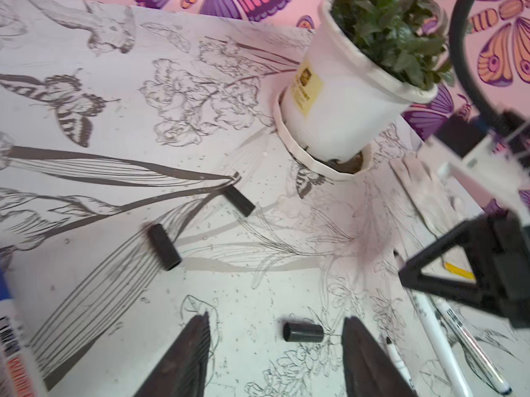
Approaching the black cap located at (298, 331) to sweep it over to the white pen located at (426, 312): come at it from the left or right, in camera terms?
left
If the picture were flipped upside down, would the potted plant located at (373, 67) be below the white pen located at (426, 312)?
yes
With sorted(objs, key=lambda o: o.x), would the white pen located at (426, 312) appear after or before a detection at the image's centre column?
after
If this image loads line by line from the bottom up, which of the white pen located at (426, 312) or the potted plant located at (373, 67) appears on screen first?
the white pen
